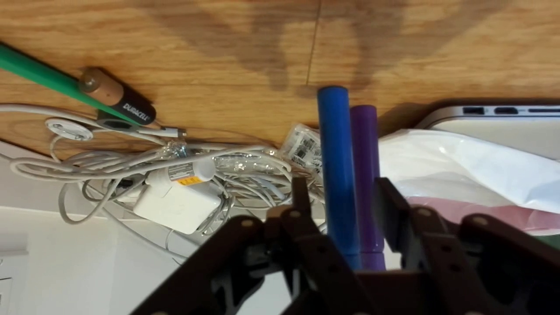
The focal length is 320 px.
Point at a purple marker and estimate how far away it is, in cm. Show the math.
Location: (367, 174)
Edges: (362, 105), (371, 253)
Span in the image = √((371 − 362)² + (253 − 105)²) = 148 px
Actual span ≈ 9.1 cm
Depth = focal length × actual span ÷ span in the image = 320 × 9.1 ÷ 148 = 19.7 cm
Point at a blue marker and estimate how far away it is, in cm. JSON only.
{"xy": [336, 166], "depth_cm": 17.1}
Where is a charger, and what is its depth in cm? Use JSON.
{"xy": [180, 205], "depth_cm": 33.3}
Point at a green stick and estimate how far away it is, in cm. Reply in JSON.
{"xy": [39, 70], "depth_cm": 15.5}
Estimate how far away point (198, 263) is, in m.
0.10
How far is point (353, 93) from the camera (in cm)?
18.8
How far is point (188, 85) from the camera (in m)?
0.18
